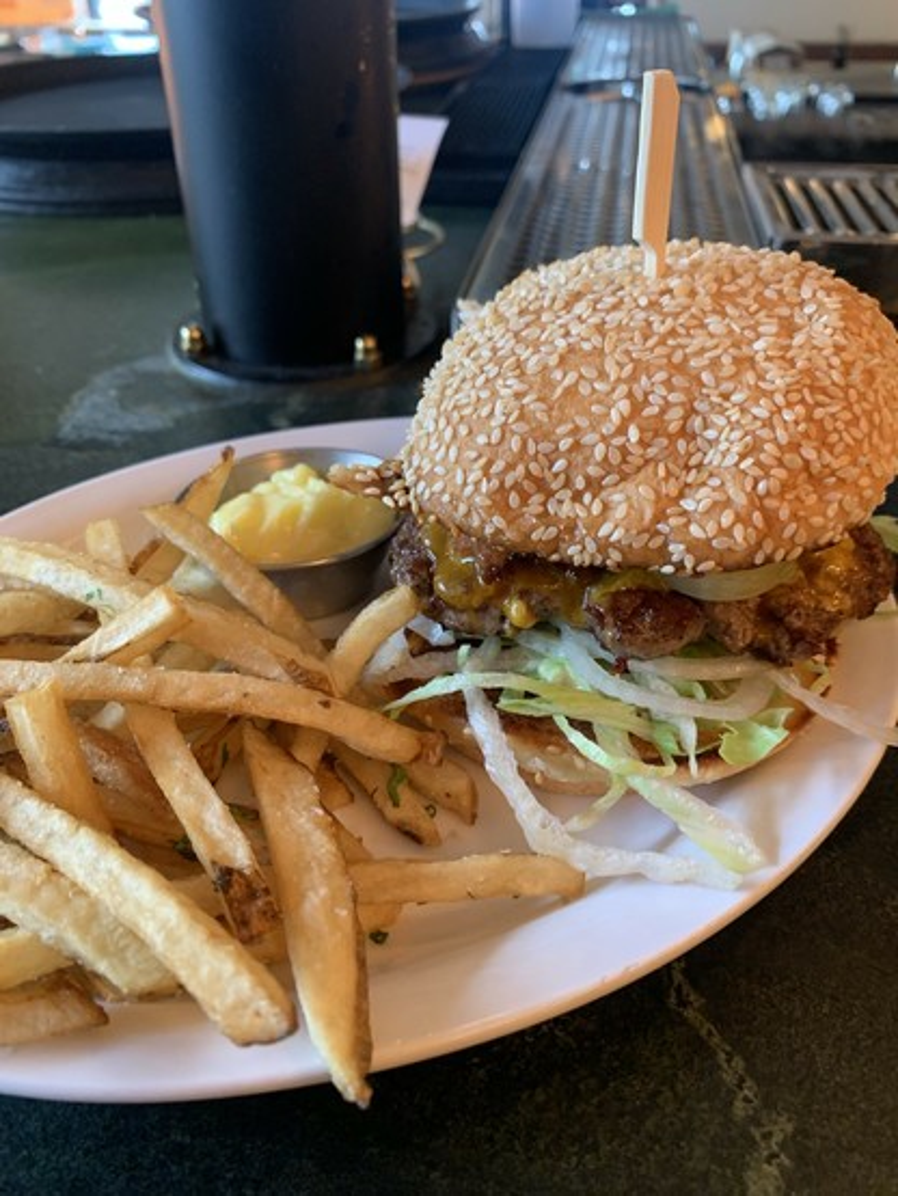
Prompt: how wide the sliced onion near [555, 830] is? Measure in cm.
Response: 0.7 centimetres.

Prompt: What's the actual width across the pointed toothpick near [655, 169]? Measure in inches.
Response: 0.3 inches.

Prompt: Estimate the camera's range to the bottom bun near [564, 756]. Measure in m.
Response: 0.378 metres.

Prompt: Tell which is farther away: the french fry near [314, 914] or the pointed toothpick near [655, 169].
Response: The pointed toothpick.

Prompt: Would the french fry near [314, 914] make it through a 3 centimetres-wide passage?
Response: Yes.

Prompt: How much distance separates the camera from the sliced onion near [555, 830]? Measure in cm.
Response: 35.6 centimetres.

